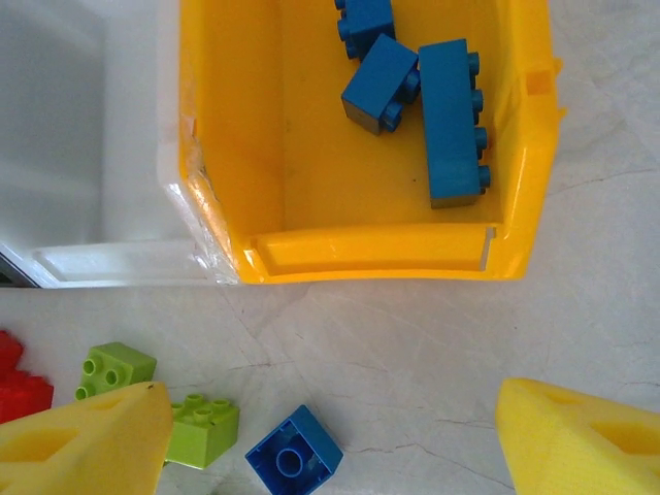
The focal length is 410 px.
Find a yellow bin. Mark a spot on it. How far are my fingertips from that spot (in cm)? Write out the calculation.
Where the fingertips would meet: at (331, 401), depth ≈ 9.3 cm
Yellow bin: at (222, 135), depth ≈ 15.4 cm
Forward = object depth - fingertip depth = 15.4 - 9.3 = 6.1 cm
Right of the fingertips ≈ -4.1 cm
Down from the fingertips ≈ -7.8 cm
Total distance = √(forward² + right² + down²) = √(6.1² + (-4.1)² + (-7.8)²) = 10.7 cm
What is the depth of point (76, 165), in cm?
23.1
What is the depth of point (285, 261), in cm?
17.3
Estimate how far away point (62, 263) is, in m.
0.20
